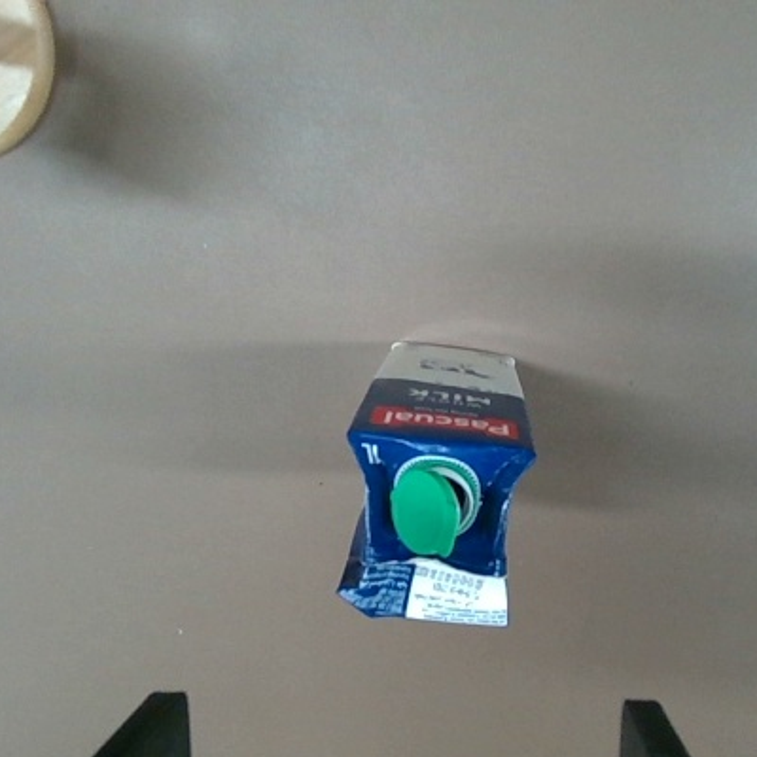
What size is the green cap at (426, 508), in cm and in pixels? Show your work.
Actual size: about 3.1 cm
Edge pixels: (421, 468), (433, 555)
Size in pixels = sqrt((433 - 421)^2 + (555 - 468)^2) = 88 px
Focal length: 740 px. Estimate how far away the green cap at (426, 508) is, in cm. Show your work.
Depth = focal length * actual size / size in pixels = 740 * 3.1 / 88 = 26.1 cm
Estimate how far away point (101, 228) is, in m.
0.430
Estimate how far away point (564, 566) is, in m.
0.496
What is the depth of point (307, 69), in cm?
40.0
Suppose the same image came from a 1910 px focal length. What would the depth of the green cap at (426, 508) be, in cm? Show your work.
Depth = focal length * actual size / size in pixels = 1910 * 3.1 / 88 = 67.3 cm
